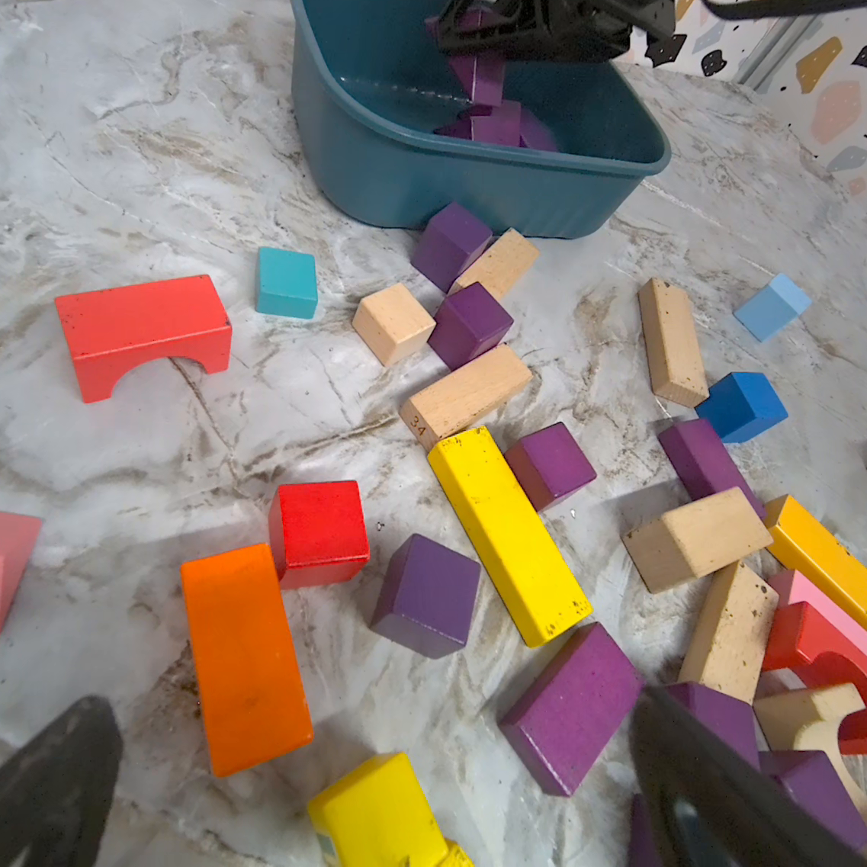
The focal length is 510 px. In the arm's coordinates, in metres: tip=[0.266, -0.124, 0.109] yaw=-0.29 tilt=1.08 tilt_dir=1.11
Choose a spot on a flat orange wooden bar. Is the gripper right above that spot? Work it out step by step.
Flat orange wooden bar: pixel (240, 659)
Going straight down, the gripper lands at: (308, 736)
Error right in the picture: about -0.022 m
Error up in the picture: about 0.018 m
Picture right, in the arm's axes = (cos(yaw), sin(yaw)) = (cos(-0.29), sin(-0.29)) = (0.958, -0.286)
Picture up, in the arm's axes = (-sin(yaw), cos(yaw)) = (0.286, 0.958)
Move = error right * picture right + error up * picture up = -0.022 * (0.958, -0.286) + 0.018 * (0.286, 0.958) = (-0.016, 0.024) m
Target = tip + move = (0.266, -0.124) + (-0.016, 0.024) = (0.250, -0.100) m
Length of the move = sqrt((-0.016)^2 + 0.024^2) = 0.029 m
Lined up (within 0.02 m)? 0.029 >= 0.02, so no
